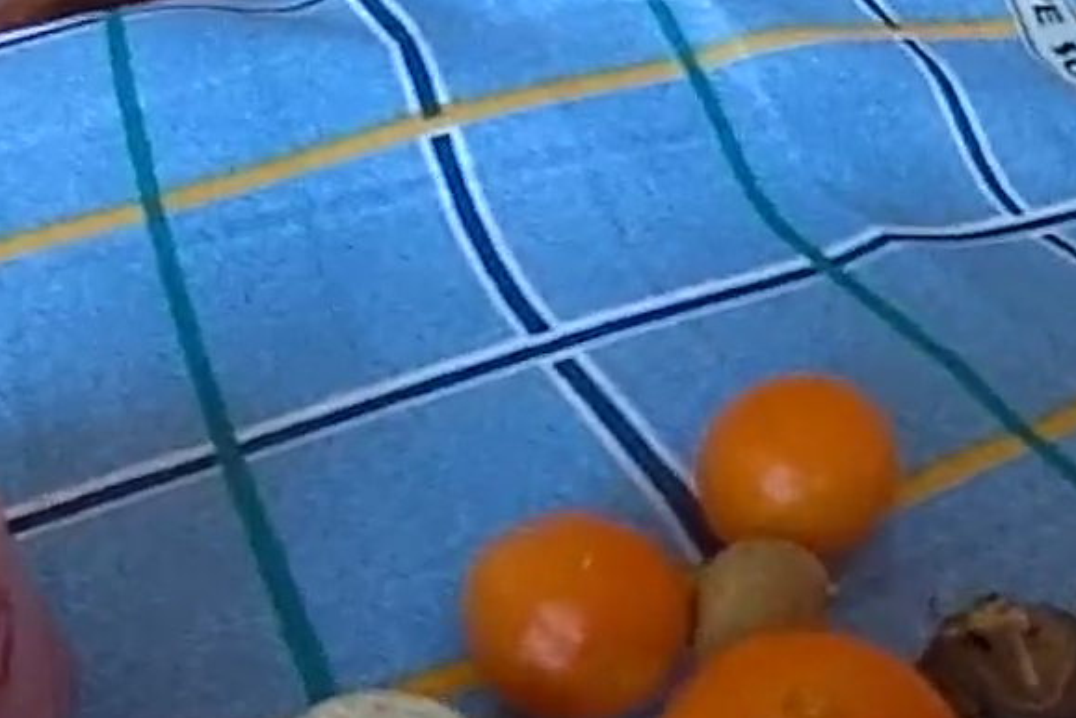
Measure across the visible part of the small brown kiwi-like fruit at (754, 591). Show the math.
Physical size ≈ 2.3 cm
Edge pixels: (695, 610), (826, 570)
Size in pixels = sqrt((826 - 695)^2 + (610 - 570)^2) = 137 px
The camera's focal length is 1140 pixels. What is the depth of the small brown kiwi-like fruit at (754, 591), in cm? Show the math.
Distance from the camera = focal length * physical size / size in pixels = 1140 * 2.3 / 137 = 19.1 cm
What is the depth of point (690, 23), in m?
0.318
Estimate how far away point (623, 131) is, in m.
0.304
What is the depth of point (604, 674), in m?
0.171
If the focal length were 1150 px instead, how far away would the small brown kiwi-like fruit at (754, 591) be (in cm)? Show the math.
Distance from the camera = focal length * physical size / size in pixels = 1150 * 2.3 / 137 = 19.3 cm
